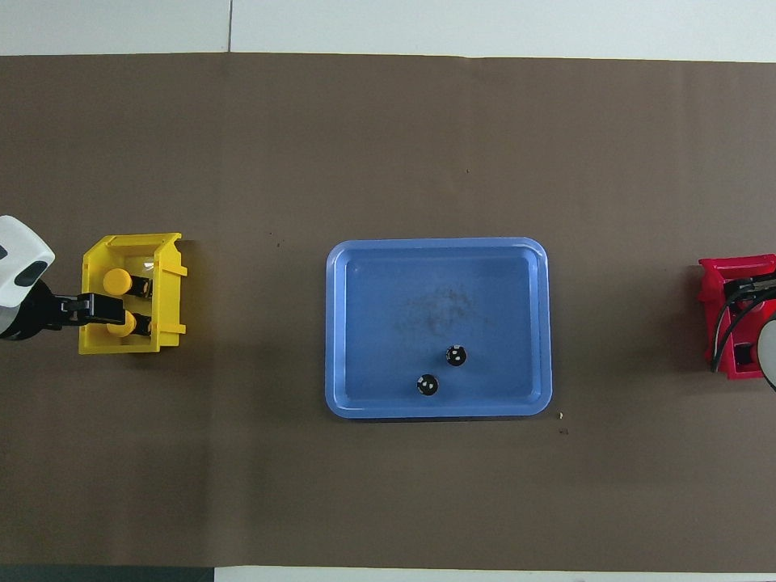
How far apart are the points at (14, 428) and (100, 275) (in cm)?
28.7
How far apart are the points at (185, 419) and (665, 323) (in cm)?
74.1
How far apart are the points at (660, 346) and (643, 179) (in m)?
0.263
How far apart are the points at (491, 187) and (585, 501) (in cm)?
49.8
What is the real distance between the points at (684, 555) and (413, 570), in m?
0.398
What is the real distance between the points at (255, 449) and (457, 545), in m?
0.333
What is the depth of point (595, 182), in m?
0.877
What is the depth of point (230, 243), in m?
0.858
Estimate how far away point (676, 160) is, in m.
0.881
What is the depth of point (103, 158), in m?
0.883
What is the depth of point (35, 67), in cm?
91.6
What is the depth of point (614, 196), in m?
0.876
